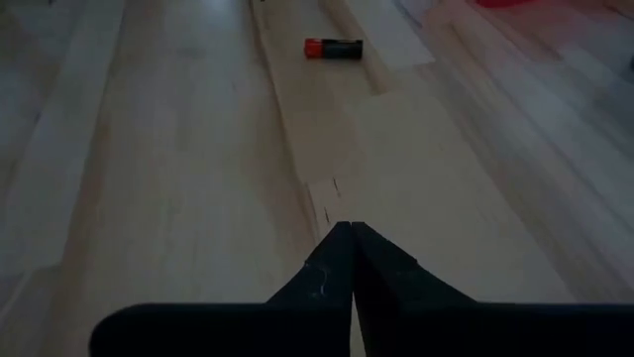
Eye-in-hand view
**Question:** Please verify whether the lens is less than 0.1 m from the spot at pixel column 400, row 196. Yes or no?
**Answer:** No.

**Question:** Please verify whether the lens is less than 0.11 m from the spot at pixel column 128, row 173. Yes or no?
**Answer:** No.

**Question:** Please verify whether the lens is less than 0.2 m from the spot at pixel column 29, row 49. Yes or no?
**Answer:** No.

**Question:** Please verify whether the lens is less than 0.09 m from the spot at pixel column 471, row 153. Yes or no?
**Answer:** No.

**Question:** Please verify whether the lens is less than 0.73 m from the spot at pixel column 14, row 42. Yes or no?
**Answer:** Yes.

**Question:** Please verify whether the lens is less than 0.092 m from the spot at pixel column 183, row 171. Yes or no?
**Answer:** No.

